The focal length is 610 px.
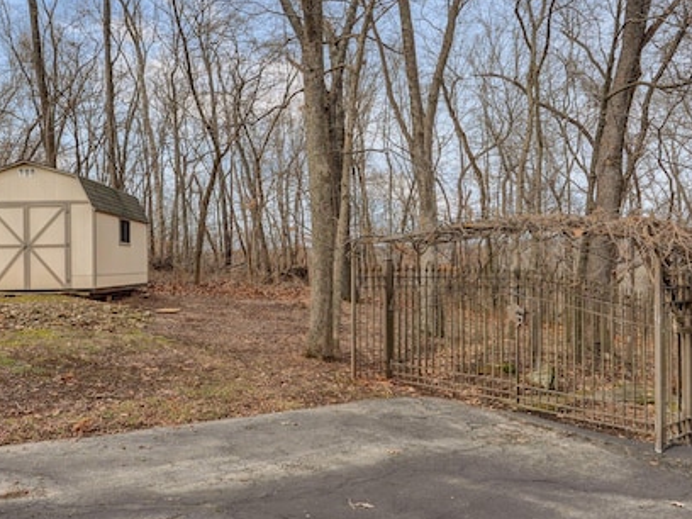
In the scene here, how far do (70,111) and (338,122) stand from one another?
1458 cm

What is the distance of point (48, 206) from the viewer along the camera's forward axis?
45.8 ft

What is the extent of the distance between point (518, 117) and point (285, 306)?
12.9m

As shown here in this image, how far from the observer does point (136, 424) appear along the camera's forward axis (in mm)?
5694

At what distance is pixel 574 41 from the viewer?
17.6 metres

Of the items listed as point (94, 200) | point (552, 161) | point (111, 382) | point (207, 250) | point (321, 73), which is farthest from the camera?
point (207, 250)

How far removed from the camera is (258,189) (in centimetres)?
2607

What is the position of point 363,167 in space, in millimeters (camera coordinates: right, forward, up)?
(737, 26079, 3920)

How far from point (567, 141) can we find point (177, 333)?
16109 mm

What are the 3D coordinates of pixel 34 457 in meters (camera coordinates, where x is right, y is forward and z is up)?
(-2.36, 4.59, -1.50)

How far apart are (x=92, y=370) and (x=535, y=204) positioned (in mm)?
13315

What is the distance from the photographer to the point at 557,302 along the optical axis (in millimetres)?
6722

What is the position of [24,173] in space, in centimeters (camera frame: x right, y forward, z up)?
(-752, 1415, 200)

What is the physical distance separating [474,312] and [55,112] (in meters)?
23.5

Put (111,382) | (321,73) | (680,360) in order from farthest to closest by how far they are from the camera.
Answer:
(321,73) → (111,382) → (680,360)

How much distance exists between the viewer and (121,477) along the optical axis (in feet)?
13.7

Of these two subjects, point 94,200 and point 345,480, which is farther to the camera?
point 94,200

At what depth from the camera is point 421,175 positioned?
482 inches

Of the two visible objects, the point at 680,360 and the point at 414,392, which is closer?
the point at 680,360

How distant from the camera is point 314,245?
8.82 m

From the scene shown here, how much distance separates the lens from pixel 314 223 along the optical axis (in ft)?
29.1

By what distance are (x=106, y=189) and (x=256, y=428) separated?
1179 cm

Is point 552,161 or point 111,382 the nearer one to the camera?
point 111,382
